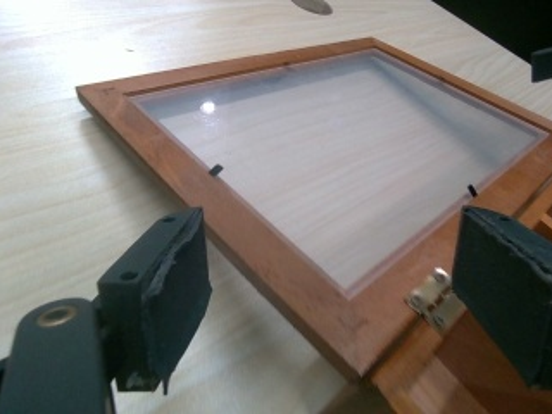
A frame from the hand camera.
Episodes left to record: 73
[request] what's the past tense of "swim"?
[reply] Swam
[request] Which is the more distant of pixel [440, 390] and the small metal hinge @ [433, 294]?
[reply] pixel [440, 390]
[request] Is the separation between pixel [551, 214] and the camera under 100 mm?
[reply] no
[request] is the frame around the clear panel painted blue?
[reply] No, the frame is reddish-brown wood.
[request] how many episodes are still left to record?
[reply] There are 73 episodes left to record.
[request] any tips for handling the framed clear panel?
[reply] Hold the frame, move it gently
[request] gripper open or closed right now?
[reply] Open
